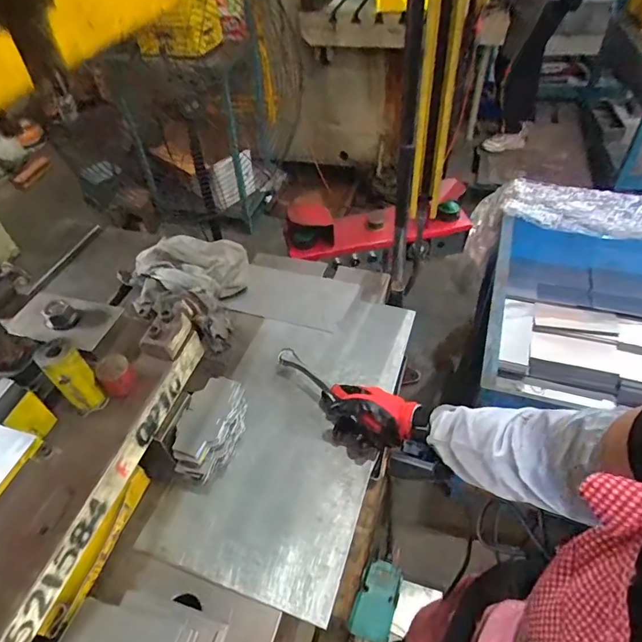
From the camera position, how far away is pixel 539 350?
4.987 feet

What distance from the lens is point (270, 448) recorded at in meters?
0.664

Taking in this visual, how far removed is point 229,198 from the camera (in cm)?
252.3

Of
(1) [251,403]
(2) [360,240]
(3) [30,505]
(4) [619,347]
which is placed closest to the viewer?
(3) [30,505]

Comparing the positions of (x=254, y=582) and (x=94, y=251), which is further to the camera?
(x=94, y=251)

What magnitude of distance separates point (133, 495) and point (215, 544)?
123 mm

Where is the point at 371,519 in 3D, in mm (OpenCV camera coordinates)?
(151, 595, 1351)

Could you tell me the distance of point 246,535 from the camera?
58.1 cm

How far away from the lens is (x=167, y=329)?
0.599 meters

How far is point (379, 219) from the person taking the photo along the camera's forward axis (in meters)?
1.386

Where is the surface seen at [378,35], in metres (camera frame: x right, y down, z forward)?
(0.298, -1.488, 2.331)

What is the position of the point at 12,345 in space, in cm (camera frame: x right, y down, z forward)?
(-38.2, 3.0, 55.3)

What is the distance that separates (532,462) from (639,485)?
235 millimetres

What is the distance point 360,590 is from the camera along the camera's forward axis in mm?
1154

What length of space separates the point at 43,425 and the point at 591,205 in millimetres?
1718

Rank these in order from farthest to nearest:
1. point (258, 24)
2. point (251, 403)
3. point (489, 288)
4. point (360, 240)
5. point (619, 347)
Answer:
point (258, 24), point (489, 288), point (619, 347), point (360, 240), point (251, 403)

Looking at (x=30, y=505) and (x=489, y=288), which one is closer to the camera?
(x=30, y=505)

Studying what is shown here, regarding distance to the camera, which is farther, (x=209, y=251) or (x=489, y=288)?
(x=489, y=288)

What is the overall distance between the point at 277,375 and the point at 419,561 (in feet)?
3.083

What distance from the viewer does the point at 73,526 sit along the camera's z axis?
1.562 ft

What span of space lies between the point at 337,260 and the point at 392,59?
5.357 ft

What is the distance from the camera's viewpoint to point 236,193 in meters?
2.524

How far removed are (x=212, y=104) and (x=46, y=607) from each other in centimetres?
270.7
